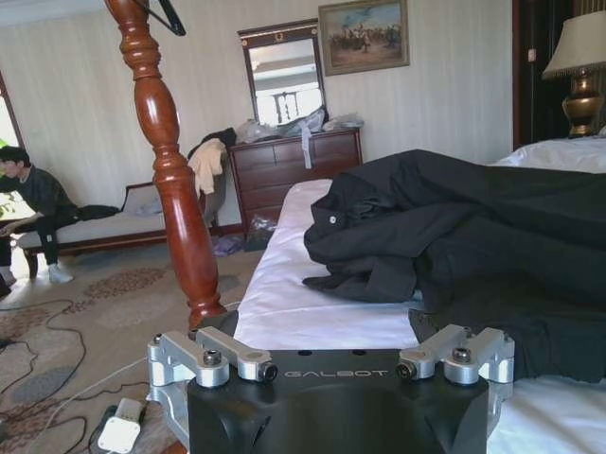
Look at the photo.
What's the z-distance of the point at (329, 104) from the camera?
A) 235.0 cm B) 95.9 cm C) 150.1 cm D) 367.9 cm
D
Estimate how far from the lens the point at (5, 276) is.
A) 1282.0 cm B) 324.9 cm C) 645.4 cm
B
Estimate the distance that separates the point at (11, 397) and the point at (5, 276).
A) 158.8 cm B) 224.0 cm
B
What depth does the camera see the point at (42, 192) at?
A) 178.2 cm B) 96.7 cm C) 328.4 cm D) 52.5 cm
C
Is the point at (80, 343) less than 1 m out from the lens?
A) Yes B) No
B
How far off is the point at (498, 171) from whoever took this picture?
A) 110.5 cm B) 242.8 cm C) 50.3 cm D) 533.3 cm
C
